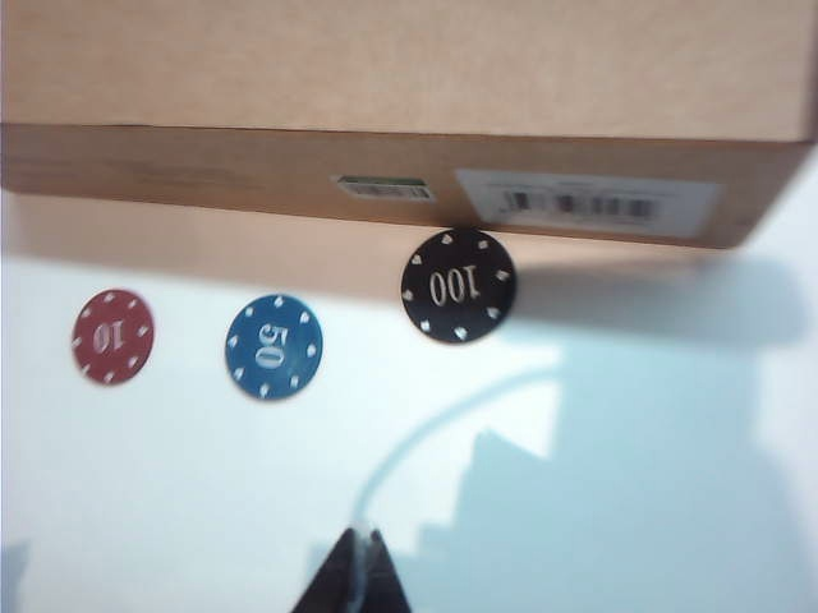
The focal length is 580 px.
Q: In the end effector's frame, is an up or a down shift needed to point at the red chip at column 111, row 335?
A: down
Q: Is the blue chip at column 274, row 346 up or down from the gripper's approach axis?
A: down
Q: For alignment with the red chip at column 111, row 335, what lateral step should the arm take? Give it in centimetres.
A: left: 11.3 centimetres
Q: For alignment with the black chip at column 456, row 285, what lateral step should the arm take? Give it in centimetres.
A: right: 2.0 centimetres
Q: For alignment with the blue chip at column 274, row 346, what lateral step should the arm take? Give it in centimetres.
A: left: 4.4 centimetres
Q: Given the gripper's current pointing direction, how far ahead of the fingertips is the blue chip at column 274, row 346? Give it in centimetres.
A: 10.4 centimetres
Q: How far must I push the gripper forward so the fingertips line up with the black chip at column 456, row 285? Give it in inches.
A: 4.0 inches
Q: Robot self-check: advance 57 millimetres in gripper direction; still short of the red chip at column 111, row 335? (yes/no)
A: yes
